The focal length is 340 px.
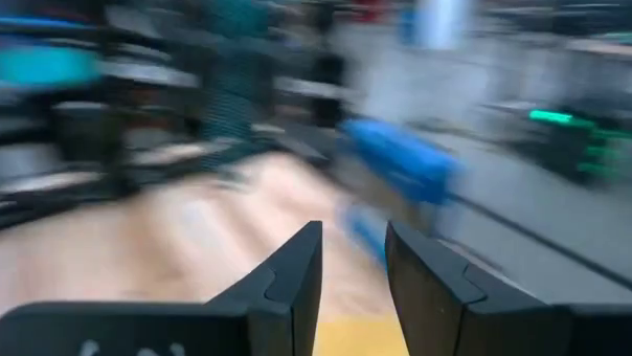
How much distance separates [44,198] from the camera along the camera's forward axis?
68.6 cm

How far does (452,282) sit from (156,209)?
2.374 feet

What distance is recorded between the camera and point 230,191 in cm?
76.6

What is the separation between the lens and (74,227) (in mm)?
642

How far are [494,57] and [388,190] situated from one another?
3.291m

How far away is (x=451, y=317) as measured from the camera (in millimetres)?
62

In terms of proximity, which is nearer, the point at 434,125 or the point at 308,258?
the point at 308,258

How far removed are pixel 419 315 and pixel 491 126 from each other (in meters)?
3.609

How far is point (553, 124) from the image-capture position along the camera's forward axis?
2659mm

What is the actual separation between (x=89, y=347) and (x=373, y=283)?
0.504m

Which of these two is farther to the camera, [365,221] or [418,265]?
[365,221]

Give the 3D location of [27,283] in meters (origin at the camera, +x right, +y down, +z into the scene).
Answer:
(-0.436, 0.159, 0.516)

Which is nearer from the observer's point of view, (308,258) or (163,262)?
(308,258)

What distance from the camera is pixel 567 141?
2.617m

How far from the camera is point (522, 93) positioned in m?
3.135

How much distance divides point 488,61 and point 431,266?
142.76 inches

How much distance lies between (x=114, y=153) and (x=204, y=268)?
32.1 cm

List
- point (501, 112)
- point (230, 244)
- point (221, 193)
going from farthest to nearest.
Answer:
point (501, 112)
point (221, 193)
point (230, 244)

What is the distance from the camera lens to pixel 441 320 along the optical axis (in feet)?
0.216

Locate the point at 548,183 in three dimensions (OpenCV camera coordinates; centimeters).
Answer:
(188.2, 4.6, 267.0)

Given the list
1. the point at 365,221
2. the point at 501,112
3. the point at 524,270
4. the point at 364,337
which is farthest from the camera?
the point at 501,112

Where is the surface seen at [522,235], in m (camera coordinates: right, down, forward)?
(1.325, 0.365, 2.123)

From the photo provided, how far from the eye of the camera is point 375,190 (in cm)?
48.1
